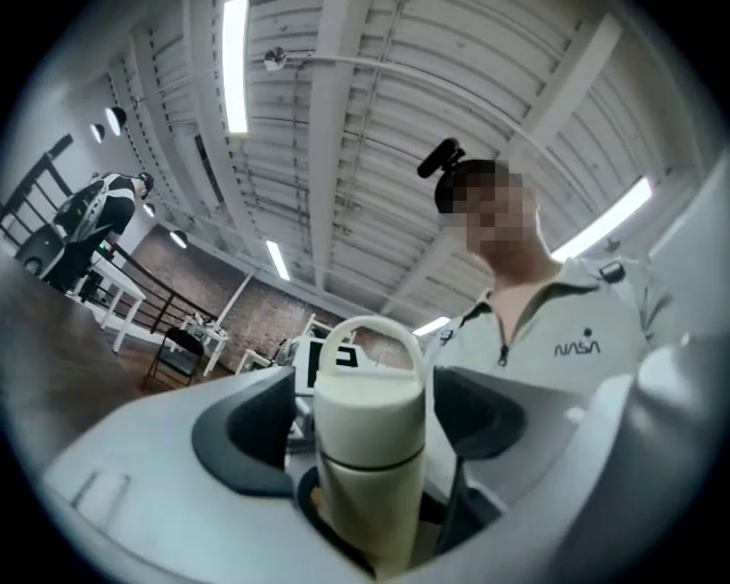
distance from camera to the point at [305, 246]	2.94m
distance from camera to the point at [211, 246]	3.32m
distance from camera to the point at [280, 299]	3.66m
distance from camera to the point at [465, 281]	2.31m
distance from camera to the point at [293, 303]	3.70m
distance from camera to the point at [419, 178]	1.39m
